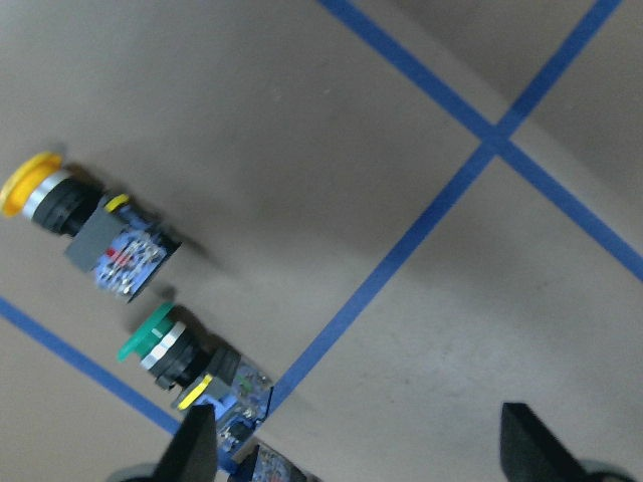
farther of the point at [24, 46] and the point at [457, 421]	the point at [457, 421]
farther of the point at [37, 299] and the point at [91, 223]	the point at [37, 299]
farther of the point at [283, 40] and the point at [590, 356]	the point at [590, 356]
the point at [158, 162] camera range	9 in
